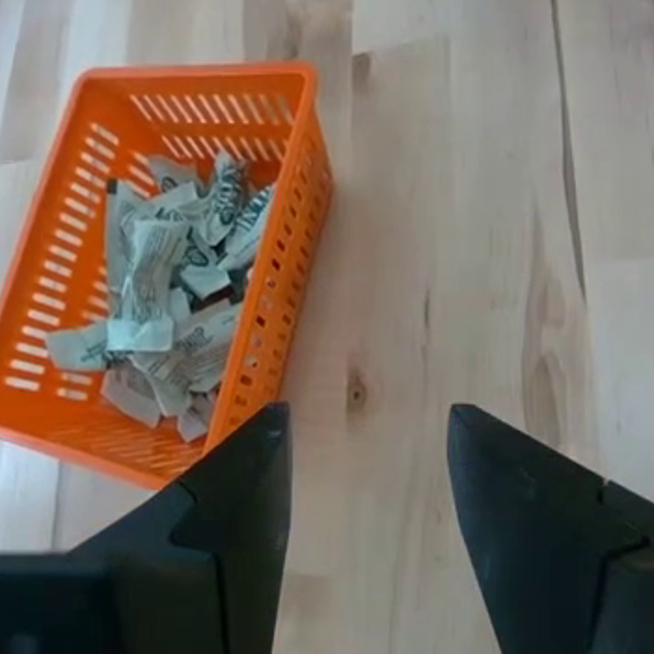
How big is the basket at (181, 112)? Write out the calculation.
Real size ~ 14.9 cm
Edges: (96, 468), (233, 66)
Size in pixels = sqrt((233 - 96)**2 + (468 - 66)**2) = 425 px
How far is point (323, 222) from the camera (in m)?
0.255
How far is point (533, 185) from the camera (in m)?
0.227
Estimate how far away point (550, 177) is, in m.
0.225
